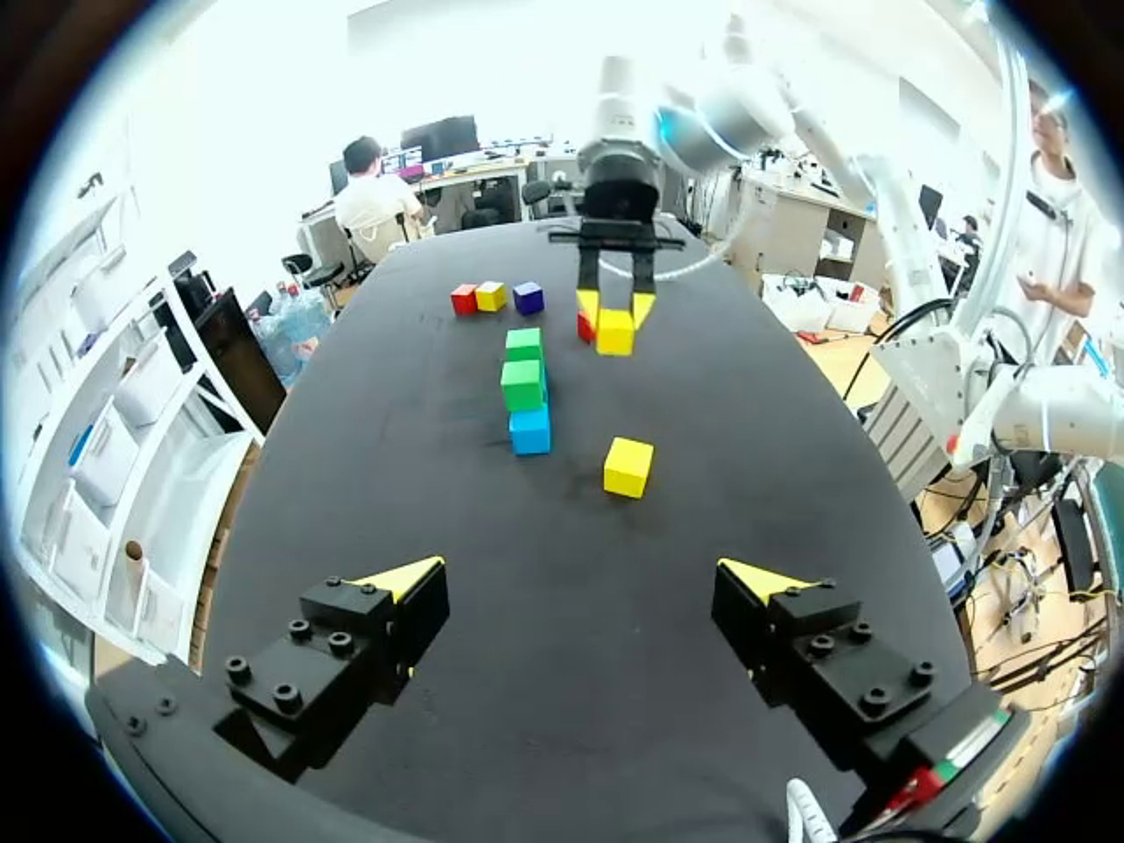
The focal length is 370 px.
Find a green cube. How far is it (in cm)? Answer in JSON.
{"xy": [520, 381], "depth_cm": 28.5}
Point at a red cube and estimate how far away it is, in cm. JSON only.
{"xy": [466, 294], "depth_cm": 45.9}
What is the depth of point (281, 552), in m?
0.24
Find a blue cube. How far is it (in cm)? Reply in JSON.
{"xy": [529, 425], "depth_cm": 29.4}
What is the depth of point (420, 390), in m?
0.37
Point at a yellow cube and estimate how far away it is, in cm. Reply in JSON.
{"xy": [629, 457], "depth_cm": 27.0}
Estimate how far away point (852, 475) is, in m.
0.28
